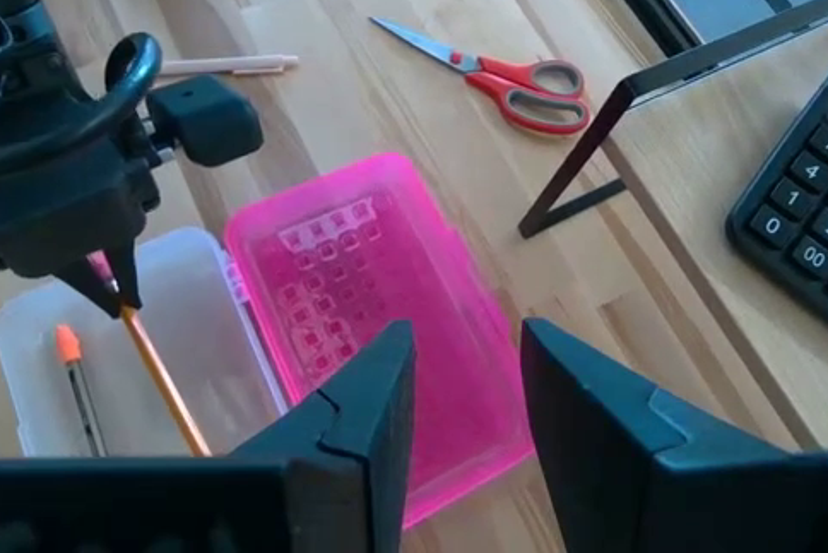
The scene depth at the pencil near (185, 423) is 32.8 cm.
Relative to the jaws and in their own frame, the orange cap near (67, 346) is 23.0 cm to the left, 12.1 cm down and 20.2 cm forward.
Judging by the wrist camera, the tool tip reaches alignment with the pencil near (185, 423) by moving down.
The distance between the camera and the pink lid near (349, 252) comes out to 38.7 cm.
Measured left/right from the fingertips, the pencil near (185, 423) sits 15.1 cm to the left.
